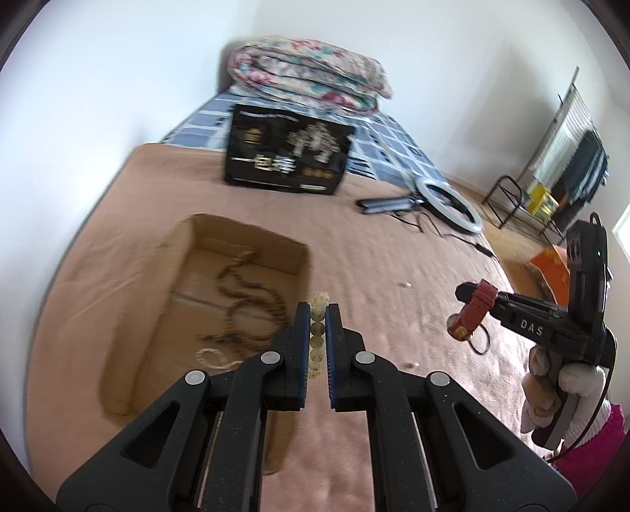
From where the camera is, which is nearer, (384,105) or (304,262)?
(304,262)

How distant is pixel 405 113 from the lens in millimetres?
1417

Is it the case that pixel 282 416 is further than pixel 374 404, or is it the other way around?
pixel 282 416

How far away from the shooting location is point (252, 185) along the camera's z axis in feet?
1.447

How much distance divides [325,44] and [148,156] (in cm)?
88.7

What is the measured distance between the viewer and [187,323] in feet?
0.796

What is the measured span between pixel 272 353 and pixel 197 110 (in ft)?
3.030

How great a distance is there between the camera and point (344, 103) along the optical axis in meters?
0.968

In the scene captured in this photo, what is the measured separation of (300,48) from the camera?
2.449ft

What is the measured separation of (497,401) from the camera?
26.8cm

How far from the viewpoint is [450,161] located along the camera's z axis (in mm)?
1704

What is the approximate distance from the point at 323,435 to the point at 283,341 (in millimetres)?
205

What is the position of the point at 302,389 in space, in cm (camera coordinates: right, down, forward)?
(-0.4, 4.6, 7.0)

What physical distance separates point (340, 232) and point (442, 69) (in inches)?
62.68

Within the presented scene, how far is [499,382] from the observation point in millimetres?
295

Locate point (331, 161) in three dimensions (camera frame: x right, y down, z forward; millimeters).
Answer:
(30, -167, 444)

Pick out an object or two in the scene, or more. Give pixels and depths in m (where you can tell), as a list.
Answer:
- long brown beaded necklace (236, 291)
- pale cream beaded bracelet (317, 315)
- open brown cardboard box (252, 235): 0.298 m
- cream bead strand (210, 356)

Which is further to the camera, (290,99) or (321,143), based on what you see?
(290,99)
